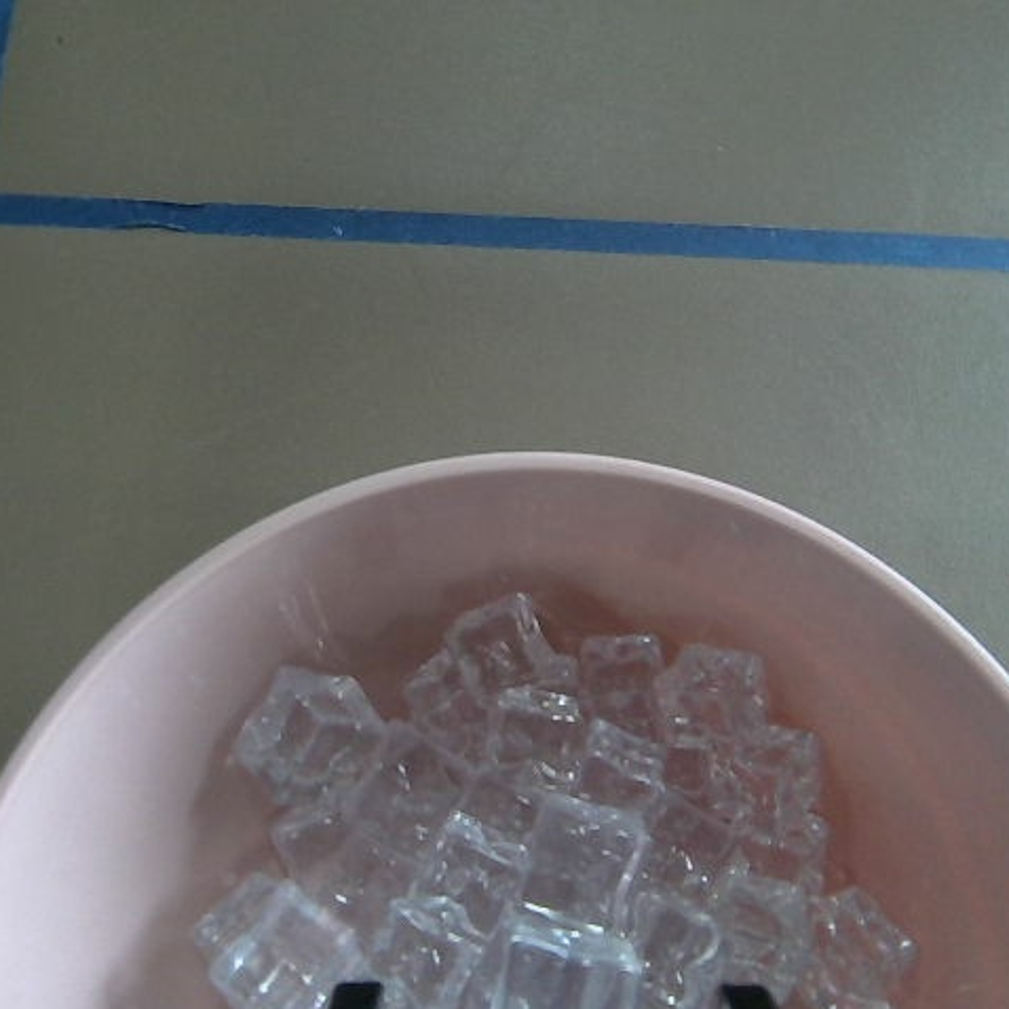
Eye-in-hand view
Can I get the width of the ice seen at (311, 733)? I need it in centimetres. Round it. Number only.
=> 3
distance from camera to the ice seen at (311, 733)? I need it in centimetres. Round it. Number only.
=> 22
